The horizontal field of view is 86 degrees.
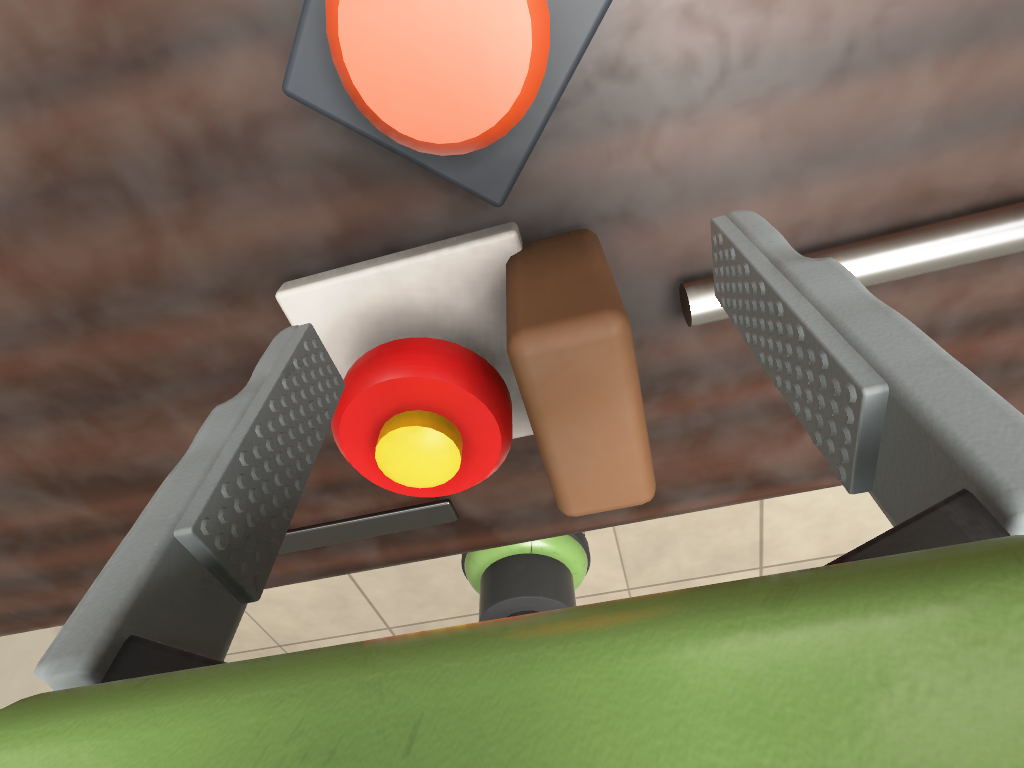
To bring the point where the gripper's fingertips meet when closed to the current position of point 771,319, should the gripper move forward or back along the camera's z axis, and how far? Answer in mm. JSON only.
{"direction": "back", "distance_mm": 40}

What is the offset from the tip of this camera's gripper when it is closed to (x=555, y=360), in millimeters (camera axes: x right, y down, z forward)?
(16, 11, 46)

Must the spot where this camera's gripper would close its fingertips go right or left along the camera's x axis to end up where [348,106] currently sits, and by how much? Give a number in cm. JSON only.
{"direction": "left", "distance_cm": 5.9}

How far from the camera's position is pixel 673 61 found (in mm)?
216

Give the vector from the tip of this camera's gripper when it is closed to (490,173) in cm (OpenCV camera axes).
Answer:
(-0.8, -6.2, 6.7)

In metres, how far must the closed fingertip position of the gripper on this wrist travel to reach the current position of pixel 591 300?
0.058

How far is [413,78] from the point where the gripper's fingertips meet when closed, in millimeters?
80

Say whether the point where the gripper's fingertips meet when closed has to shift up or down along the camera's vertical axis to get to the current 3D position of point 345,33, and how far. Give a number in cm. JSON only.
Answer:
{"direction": "up", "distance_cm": 8.1}

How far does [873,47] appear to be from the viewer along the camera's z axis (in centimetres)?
21.4

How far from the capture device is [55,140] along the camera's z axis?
9.06 inches

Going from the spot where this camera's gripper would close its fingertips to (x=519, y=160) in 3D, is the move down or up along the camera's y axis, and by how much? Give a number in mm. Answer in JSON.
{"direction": "up", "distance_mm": 66}

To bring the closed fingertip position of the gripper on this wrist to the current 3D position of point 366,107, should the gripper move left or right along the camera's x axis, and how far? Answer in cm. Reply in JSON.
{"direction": "left", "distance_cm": 4.5}

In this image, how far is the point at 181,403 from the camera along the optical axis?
314 millimetres

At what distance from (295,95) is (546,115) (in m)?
0.090

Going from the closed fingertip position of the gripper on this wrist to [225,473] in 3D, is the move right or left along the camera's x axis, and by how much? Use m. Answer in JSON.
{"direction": "left", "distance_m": 0.053}

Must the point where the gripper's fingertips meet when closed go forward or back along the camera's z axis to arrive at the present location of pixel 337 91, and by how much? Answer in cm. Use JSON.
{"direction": "forward", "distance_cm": 4.9}

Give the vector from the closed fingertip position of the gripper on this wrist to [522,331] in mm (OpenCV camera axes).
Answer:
(4, 1, 46)

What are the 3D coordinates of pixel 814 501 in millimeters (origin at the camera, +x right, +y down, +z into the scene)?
(815, 317, 1470)
